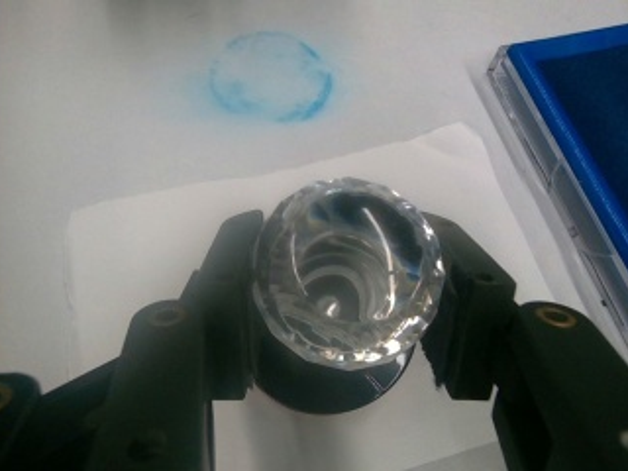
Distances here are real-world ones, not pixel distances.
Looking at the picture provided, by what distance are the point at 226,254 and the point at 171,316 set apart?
0.065ft

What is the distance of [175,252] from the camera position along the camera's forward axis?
0.458 feet

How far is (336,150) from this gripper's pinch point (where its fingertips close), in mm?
60

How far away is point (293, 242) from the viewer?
0.09m

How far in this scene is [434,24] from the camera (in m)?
0.18

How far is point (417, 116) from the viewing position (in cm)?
16.5

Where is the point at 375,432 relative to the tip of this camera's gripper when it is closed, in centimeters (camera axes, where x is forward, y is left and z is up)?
(1.0, -1.2, -4.8)

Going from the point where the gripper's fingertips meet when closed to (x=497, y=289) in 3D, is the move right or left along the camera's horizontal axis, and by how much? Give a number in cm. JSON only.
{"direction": "right", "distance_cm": 2.8}

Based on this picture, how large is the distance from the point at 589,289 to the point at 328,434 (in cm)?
9.8

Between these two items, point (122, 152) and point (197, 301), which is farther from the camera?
point (122, 152)

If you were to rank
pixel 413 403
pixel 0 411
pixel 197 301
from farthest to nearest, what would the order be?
pixel 413 403
pixel 197 301
pixel 0 411

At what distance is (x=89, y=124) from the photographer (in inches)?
6.15

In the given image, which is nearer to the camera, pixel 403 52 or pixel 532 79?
pixel 532 79

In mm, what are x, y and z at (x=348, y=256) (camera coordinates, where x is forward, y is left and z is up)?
(93, -7, -4)

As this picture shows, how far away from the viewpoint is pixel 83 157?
15.1cm

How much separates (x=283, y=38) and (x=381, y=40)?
41mm

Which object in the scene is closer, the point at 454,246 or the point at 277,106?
the point at 454,246

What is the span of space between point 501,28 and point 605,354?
16.6cm

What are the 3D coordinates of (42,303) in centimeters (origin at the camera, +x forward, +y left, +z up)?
(13.1, 8.6, -2.1)

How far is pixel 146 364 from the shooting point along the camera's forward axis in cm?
6.1

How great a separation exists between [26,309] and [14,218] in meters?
0.03

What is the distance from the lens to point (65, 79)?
16.3cm

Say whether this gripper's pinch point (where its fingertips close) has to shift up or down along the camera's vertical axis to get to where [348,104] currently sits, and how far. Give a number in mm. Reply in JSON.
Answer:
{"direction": "up", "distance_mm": 59}

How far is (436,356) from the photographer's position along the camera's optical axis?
0.09 metres

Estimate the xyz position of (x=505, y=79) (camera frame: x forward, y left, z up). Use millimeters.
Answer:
(165, -73, 60)

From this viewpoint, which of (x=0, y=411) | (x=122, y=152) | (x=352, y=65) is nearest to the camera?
(x=0, y=411)
